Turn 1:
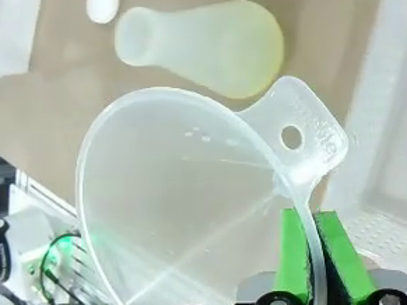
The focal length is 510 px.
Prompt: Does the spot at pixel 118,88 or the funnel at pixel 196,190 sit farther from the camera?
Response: spot at pixel 118,88

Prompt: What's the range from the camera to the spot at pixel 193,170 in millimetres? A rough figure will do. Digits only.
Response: 188

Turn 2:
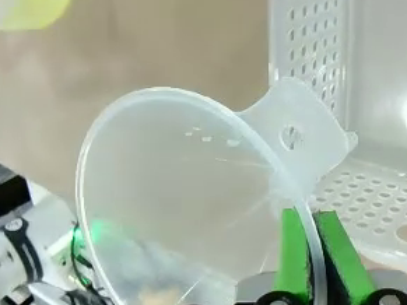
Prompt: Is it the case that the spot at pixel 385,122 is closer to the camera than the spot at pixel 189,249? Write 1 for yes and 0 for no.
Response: 0

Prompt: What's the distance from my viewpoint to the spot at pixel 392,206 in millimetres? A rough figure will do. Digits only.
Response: 313

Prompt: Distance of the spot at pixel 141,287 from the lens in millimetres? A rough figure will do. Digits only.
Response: 205

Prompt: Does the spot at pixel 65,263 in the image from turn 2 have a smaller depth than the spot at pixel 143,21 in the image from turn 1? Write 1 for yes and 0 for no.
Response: 0

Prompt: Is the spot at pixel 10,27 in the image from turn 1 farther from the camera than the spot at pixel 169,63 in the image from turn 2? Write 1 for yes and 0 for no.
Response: 1

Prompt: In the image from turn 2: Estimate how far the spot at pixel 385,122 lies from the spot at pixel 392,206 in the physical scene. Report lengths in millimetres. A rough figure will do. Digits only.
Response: 60

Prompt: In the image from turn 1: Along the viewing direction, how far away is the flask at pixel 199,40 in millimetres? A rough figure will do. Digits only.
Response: 426

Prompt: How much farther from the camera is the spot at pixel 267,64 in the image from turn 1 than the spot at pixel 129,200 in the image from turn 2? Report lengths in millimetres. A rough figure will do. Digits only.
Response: 293

